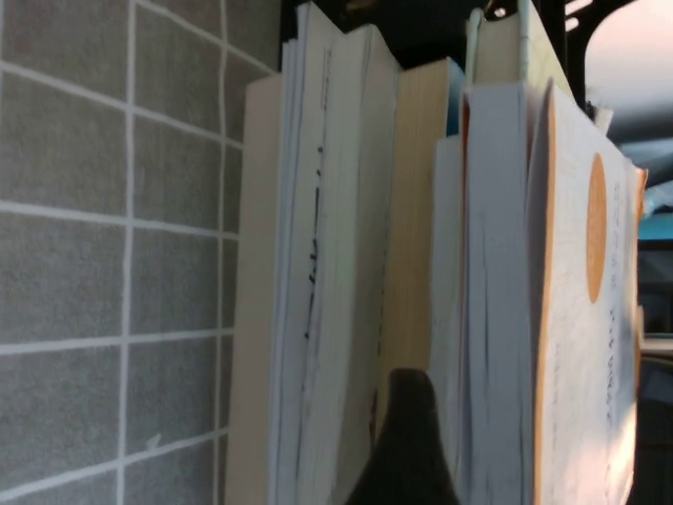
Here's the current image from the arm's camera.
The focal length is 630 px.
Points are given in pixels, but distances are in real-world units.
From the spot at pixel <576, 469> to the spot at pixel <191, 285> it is 161 mm.
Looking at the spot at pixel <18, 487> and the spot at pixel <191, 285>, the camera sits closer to the spot at pixel <18, 487>.
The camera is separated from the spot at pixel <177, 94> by 246 mm.
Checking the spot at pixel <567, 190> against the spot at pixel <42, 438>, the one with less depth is the spot at pixel <42, 438>.
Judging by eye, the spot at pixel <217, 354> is 258 mm from the camera.
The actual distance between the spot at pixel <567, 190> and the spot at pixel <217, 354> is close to 148 mm.
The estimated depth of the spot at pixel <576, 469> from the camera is 240 mm.
